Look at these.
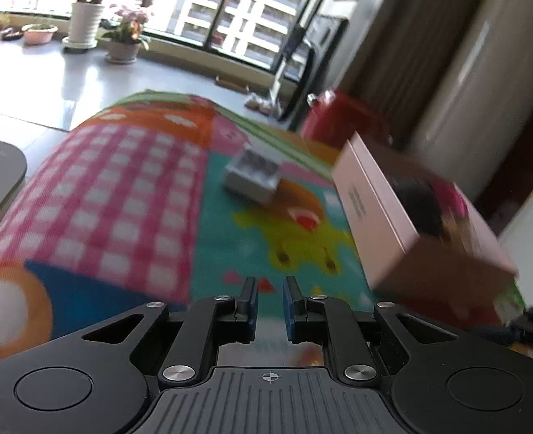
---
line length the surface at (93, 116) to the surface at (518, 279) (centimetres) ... 95.4
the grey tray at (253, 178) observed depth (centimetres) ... 28.4
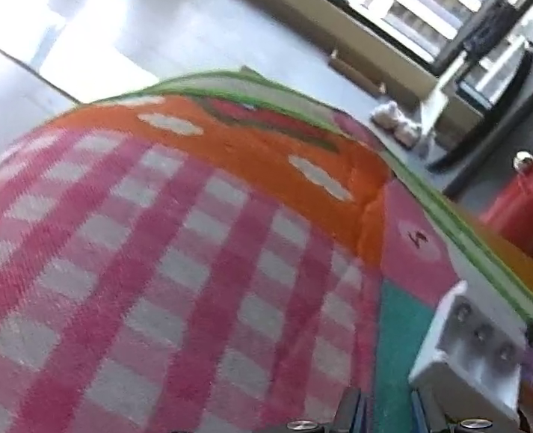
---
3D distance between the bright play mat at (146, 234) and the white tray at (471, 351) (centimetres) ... 14.1
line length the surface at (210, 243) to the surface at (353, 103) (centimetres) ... 211.5
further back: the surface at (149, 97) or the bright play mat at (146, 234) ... surface at (149, 97)
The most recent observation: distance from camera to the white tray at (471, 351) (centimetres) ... 22.0
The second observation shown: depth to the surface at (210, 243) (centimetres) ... 20.2
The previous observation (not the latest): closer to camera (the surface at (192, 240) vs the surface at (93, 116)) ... surface at (192, 240)
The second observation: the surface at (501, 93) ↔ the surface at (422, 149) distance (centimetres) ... 67.4
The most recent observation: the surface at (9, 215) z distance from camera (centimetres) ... 17.8
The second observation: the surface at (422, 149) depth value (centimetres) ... 199.8
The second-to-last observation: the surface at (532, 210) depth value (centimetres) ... 59.6
